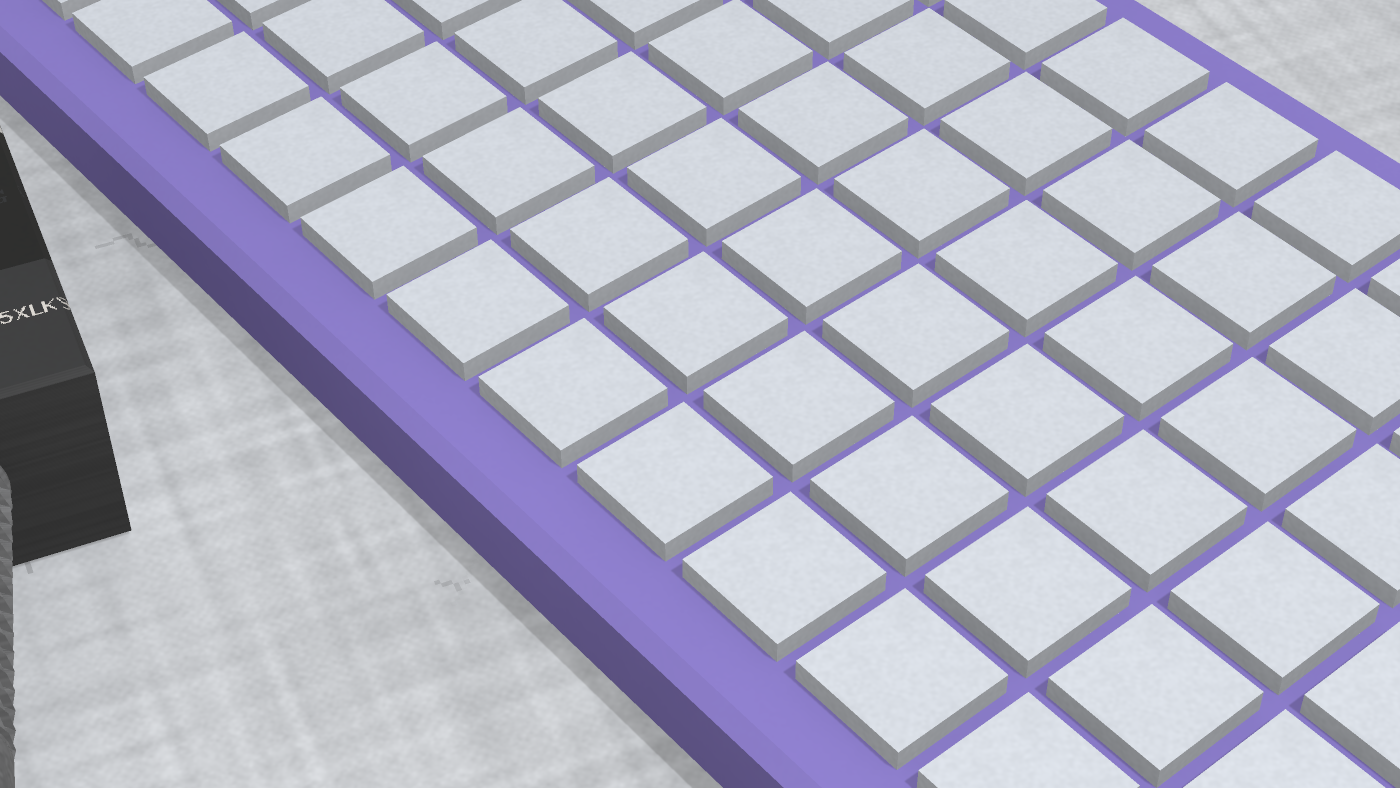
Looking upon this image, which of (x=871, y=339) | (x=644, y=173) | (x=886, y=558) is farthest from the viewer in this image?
(x=644, y=173)

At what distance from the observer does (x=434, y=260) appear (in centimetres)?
32.4

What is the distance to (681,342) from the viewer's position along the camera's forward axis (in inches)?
12.23

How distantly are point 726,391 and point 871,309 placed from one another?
23mm

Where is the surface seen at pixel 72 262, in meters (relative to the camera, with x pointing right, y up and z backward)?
(-0.084, 0.018, -0.347)

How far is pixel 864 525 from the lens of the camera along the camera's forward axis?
0.289 meters

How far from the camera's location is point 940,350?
0.309m

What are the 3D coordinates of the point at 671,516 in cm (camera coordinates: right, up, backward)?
(-0.3, -1.4, -29.0)

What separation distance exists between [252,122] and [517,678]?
9.2 centimetres

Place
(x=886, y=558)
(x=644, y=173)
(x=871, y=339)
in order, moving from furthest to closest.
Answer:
(x=644, y=173) → (x=871, y=339) → (x=886, y=558)

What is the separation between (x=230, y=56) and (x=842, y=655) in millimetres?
132

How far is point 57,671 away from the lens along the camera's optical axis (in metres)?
0.296

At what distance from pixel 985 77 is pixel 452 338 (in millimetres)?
86

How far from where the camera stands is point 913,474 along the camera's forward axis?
0.967 feet

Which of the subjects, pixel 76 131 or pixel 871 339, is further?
pixel 76 131

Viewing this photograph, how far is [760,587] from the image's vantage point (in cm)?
28.3

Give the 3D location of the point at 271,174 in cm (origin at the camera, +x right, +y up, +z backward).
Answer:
(-5.5, 2.8, -33.3)

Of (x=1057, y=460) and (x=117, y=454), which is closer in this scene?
(x=1057, y=460)

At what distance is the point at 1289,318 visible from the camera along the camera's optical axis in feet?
1.039

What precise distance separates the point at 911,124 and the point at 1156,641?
0.095 metres

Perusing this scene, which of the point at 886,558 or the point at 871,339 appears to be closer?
the point at 886,558

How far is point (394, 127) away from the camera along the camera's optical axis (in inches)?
13.39

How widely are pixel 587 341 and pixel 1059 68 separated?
3.24 inches
